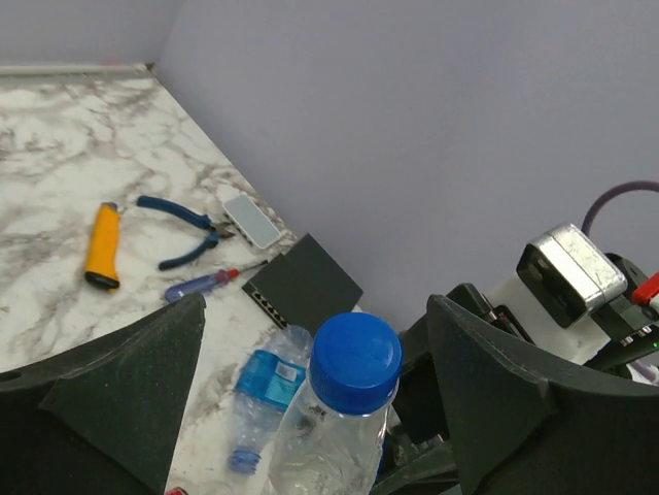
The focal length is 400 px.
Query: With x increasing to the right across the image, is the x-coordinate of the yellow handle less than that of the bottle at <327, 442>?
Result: yes
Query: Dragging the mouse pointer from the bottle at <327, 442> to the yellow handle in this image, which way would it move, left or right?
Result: left
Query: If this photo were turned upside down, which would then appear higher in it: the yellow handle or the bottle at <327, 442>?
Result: the bottle
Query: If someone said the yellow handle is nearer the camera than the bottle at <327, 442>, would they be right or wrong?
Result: wrong
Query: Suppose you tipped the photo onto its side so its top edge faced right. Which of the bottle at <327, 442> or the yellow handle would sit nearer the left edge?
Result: the bottle
